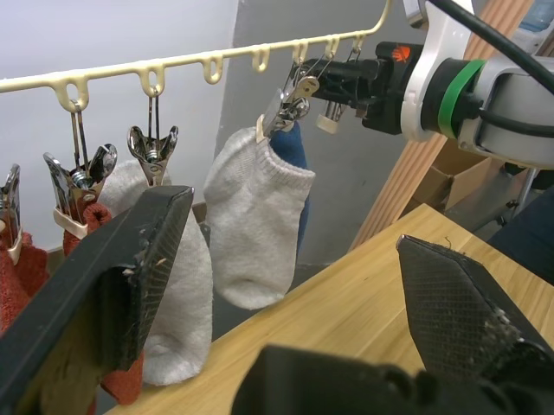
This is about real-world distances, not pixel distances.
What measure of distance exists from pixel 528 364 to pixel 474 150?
0.181 meters

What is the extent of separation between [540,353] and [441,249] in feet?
0.107

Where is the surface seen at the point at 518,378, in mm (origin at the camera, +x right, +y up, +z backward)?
(45, -31, -62)

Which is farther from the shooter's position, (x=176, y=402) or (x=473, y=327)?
(x=176, y=402)

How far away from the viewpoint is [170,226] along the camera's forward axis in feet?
0.254

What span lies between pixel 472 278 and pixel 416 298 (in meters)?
0.021

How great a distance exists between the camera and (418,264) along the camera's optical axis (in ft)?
0.308

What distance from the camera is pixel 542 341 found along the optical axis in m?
0.061

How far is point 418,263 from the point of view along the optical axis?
0.309ft

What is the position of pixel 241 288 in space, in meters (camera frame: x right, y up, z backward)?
(-0.035, -0.083, -0.357)

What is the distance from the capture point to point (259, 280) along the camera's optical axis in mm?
355

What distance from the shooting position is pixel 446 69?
0.691 ft

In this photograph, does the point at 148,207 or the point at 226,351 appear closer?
the point at 148,207

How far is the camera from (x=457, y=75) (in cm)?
20.5

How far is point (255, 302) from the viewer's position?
35.9 cm

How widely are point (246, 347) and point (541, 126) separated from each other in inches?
11.53

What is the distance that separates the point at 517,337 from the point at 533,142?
17.0 centimetres

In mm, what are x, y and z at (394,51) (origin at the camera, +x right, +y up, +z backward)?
(81, 106, -226)

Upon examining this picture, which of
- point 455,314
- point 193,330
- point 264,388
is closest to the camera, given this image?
point 264,388

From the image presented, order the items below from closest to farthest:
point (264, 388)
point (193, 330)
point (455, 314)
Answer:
point (264, 388)
point (455, 314)
point (193, 330)

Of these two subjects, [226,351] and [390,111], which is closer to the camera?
[390,111]

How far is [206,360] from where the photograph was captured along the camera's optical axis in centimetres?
31.3

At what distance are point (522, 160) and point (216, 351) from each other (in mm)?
290
